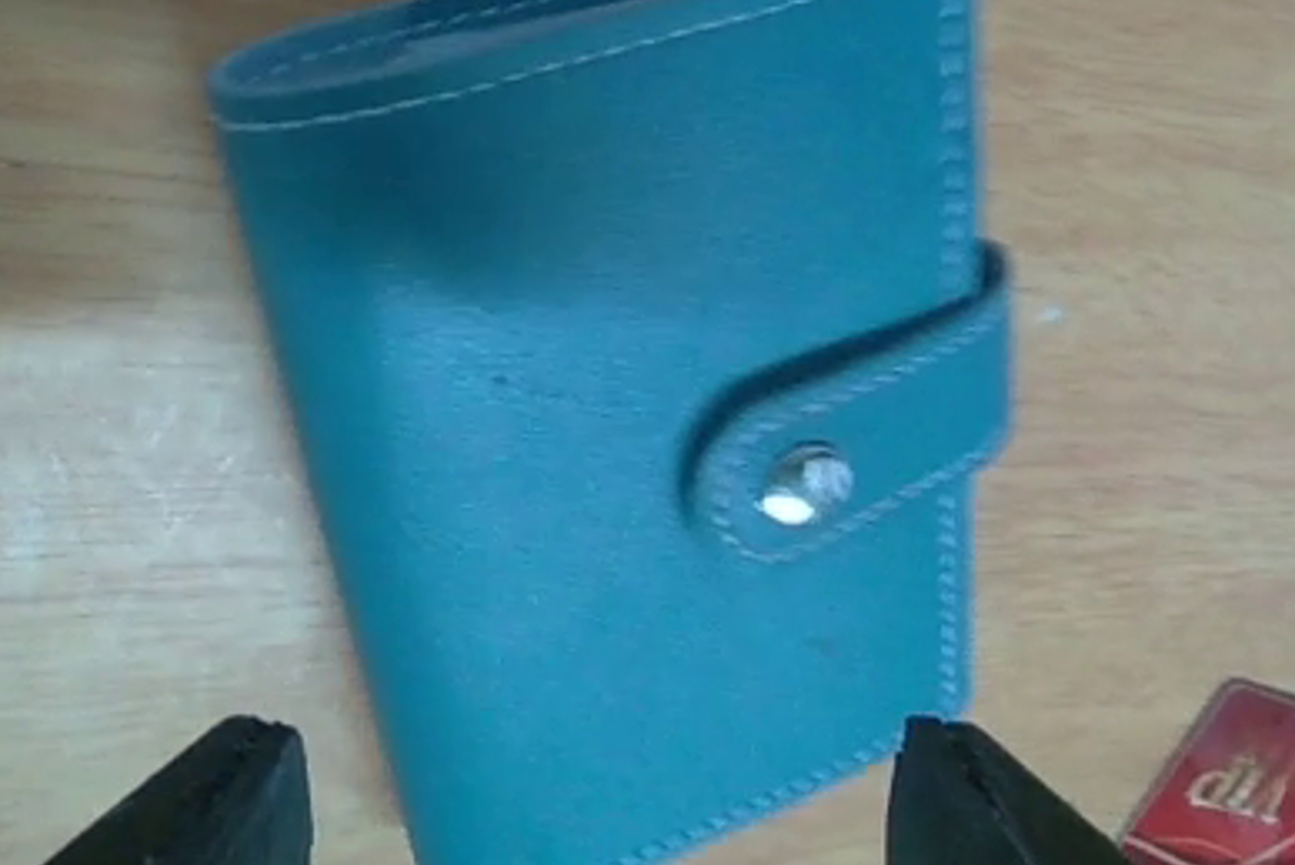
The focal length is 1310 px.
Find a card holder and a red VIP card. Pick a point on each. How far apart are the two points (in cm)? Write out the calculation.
Card holder: at (635, 288), depth ≈ 12.1 cm
Red VIP card: at (1279, 806), depth ≈ 24.6 cm
Gap in the image plane ≈ 15.8 cm
Depth gap = 24.6 - 12.1 = 12.5 cm
Distance = √(gap in the image plane² + depth gap²) = √(15.8² + 12.5²) = 20.1 cm
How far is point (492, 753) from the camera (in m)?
0.139
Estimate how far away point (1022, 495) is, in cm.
18.5
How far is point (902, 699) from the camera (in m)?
0.163
